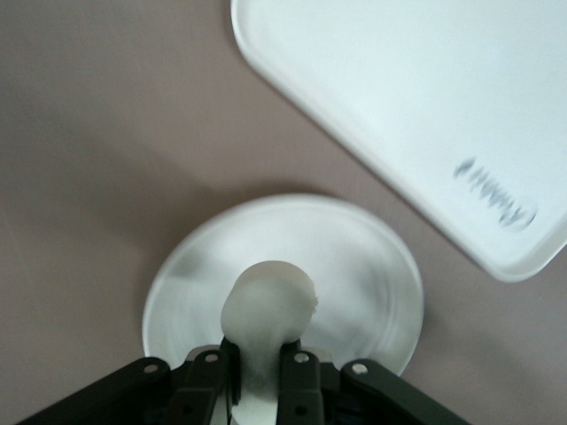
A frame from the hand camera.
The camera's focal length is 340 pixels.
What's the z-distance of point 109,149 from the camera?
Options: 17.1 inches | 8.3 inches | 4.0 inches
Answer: 8.3 inches
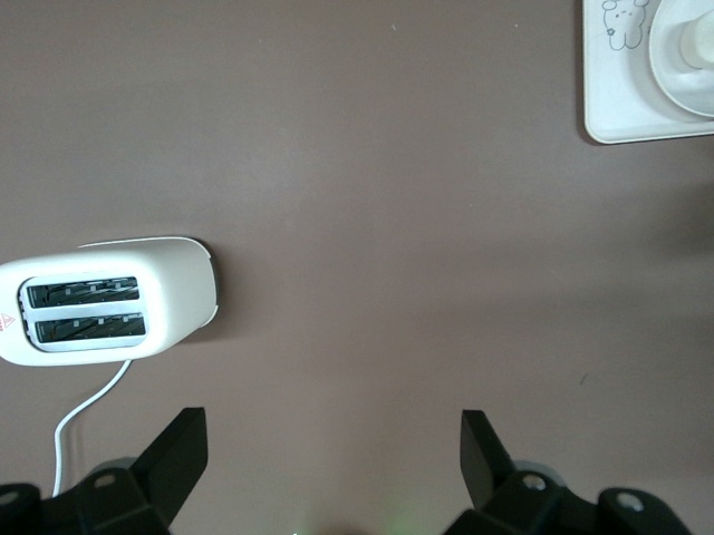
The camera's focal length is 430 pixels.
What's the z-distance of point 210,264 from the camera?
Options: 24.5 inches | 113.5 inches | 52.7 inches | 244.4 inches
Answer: 24.5 inches
